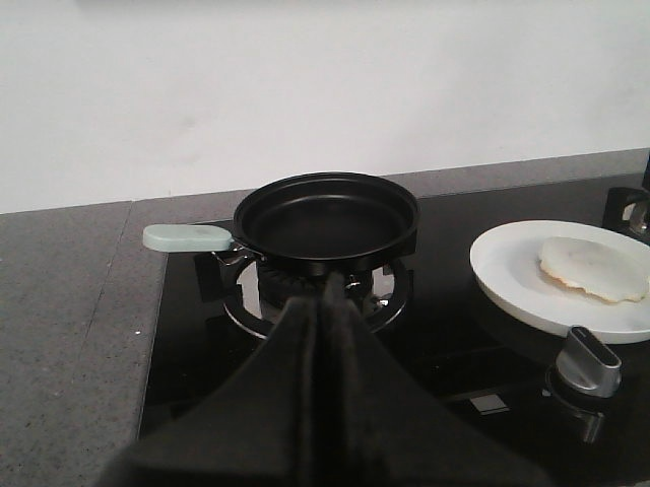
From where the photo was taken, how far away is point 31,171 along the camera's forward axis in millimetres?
644

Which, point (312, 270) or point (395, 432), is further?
point (312, 270)

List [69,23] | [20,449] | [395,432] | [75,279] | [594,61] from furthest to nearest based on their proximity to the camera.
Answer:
[594,61], [69,23], [75,279], [20,449], [395,432]

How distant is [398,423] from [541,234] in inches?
20.25

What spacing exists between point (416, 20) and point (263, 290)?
417 mm

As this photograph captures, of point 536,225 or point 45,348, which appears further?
point 536,225

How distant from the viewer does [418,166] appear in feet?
2.481

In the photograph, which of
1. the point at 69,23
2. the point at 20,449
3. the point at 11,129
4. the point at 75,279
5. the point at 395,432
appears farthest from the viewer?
the point at 11,129

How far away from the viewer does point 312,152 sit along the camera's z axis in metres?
0.709

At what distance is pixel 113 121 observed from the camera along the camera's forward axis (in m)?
0.634

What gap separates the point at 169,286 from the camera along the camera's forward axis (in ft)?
1.645

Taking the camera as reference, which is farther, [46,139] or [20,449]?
[46,139]

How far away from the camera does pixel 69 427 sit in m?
0.352

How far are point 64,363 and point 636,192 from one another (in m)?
0.635

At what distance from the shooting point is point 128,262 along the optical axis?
1.799 feet

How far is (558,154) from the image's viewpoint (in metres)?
0.796

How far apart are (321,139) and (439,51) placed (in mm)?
197

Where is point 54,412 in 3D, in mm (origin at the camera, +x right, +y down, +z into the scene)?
(-198, 140, 366)

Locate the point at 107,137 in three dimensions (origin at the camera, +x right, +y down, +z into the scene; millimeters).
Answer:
(-280, -107, 642)

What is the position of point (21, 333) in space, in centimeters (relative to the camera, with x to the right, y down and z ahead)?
(-27.0, 10.0, 44.6)

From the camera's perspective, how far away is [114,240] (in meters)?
0.590

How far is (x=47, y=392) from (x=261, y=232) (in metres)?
0.209

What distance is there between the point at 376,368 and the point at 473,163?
0.732 meters
